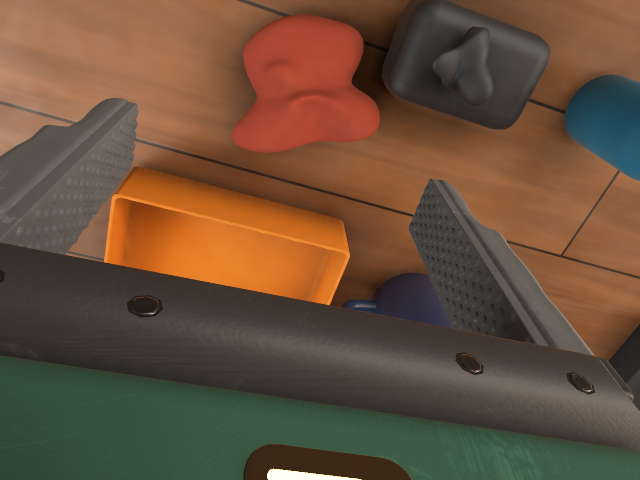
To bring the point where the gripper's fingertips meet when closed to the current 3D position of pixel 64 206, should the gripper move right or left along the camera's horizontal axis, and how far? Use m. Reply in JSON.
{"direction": "left", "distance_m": 0.049}

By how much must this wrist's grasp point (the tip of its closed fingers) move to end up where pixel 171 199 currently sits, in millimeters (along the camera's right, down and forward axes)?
(-96, -3, 168)

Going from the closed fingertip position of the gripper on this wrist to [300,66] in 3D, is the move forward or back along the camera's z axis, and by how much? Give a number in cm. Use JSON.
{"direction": "forward", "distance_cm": 13.4}

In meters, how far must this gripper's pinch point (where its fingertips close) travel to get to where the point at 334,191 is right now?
0.222

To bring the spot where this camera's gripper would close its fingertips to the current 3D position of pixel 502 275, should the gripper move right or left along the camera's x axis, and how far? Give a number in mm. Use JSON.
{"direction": "right", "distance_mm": 64}

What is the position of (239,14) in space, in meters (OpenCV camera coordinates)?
(-0.056, -0.156, 0.329)

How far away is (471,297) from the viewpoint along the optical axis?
0.137m

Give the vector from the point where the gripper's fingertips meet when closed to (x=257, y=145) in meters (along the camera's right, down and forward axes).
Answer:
(-0.030, -0.040, 0.150)

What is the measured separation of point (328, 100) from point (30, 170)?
0.237m

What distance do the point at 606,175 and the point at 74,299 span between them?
448 millimetres

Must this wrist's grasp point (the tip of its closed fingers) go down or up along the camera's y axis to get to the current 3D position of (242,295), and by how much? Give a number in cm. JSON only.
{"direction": "down", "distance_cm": 3.5}

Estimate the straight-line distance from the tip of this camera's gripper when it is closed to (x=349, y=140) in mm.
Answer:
164

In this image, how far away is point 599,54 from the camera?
357mm

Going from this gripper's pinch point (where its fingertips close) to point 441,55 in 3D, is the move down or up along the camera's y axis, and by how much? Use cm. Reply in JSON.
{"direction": "up", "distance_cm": 8.5}

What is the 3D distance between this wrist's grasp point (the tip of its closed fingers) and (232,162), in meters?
0.212

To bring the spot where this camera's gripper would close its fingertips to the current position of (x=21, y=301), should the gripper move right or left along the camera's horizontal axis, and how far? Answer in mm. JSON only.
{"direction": "left", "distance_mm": 25}

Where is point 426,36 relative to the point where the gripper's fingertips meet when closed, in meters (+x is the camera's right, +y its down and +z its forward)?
(0.080, -0.100, 0.114)

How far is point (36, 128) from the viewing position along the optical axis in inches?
14.25

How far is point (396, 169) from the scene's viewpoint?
0.396 m
